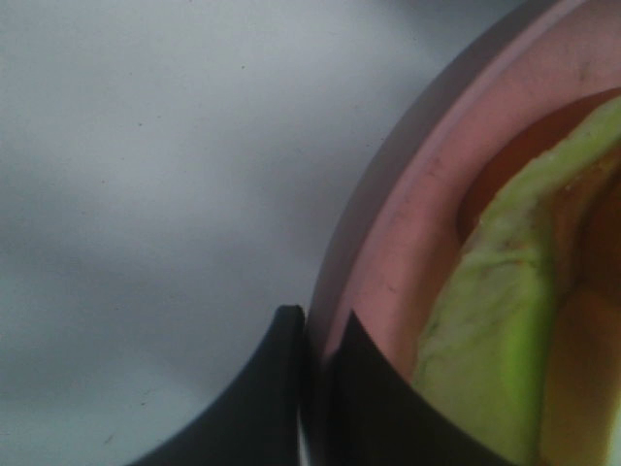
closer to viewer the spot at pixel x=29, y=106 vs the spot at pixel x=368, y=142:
the spot at pixel x=29, y=106
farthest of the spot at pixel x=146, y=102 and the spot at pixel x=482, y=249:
the spot at pixel x=146, y=102
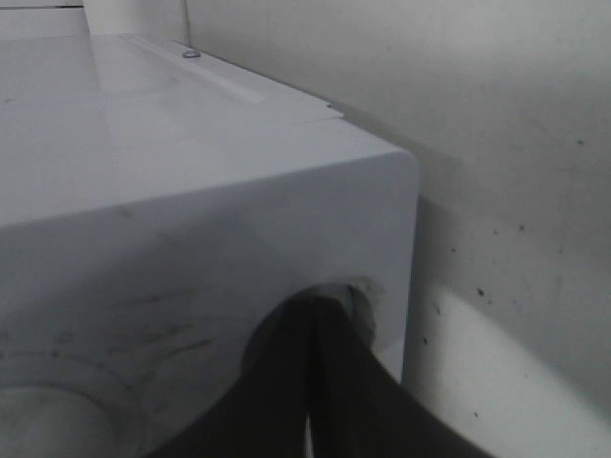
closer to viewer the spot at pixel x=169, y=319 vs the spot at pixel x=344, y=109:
the spot at pixel x=169, y=319
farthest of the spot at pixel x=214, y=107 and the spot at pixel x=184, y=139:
the spot at pixel x=214, y=107
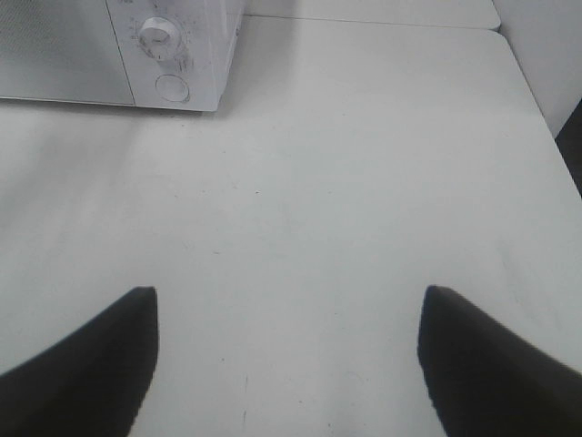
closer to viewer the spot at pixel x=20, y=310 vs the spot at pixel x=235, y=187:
the spot at pixel x=20, y=310
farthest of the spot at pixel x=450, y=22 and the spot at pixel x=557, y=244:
the spot at pixel x=450, y=22
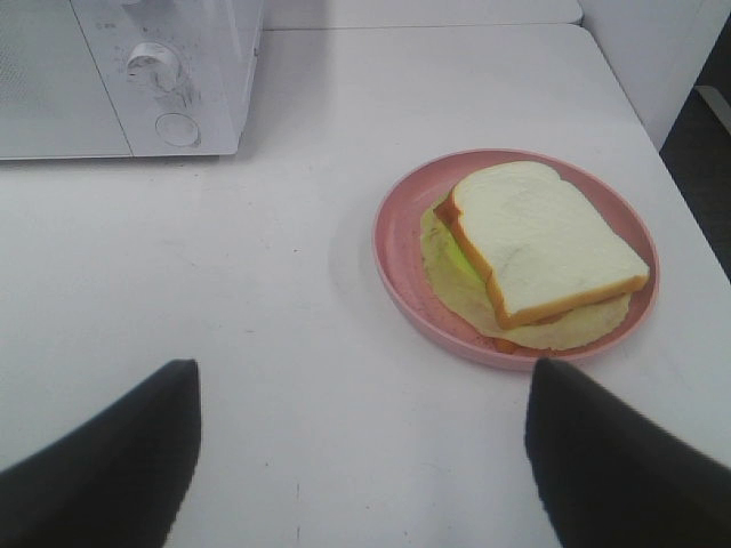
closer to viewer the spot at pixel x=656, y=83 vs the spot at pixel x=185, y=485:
the spot at pixel x=185, y=485
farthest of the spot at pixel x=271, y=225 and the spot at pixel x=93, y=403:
the spot at pixel x=271, y=225
